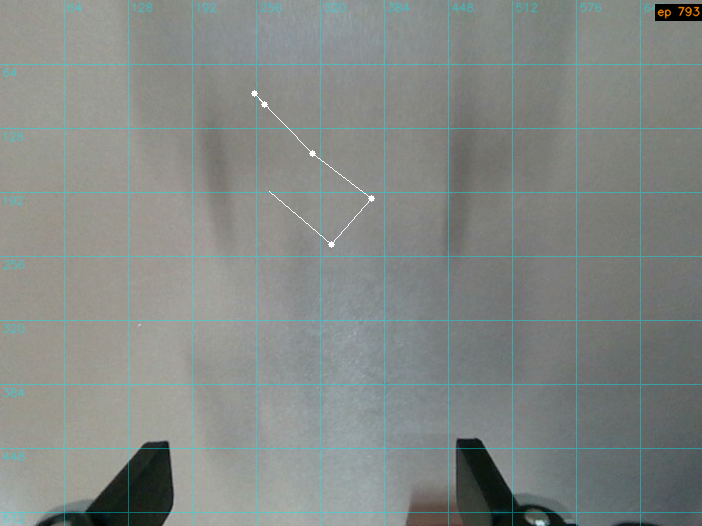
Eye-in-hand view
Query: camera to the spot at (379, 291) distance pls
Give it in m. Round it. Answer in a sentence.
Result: The distance between the lens and the spot at (379, 291) is 0.21 m.
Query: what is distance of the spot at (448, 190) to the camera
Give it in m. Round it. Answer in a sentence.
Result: In this image, the depth of the spot at (448, 190) is roughly 0.20 m.
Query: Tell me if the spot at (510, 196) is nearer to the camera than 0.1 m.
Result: No
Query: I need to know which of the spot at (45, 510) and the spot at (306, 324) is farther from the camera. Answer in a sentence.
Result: Of the spot at (45, 510) and the spot at (306, 324), the one farther from the camera is the spot at (45, 510).
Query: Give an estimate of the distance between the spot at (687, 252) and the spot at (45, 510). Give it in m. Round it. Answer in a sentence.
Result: The direct distance between the spot at (687, 252) and the spot at (45, 510) works out to 0.35 m.
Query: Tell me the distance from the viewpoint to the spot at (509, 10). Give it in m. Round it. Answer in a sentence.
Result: The spot at (509, 10) lies at roughly 0.17 m from the camera.
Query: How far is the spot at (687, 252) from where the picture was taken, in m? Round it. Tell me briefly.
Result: The spot at (687, 252) sits 0.20 m from the camera.
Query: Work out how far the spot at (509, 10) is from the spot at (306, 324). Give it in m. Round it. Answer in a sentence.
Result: The real-world distance between the spot at (509, 10) and the spot at (306, 324) is approximately 0.15 m.
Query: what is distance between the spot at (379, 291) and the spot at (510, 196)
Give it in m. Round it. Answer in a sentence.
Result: The spot at (379, 291) and the spot at (510, 196) are 0.07 m apart.
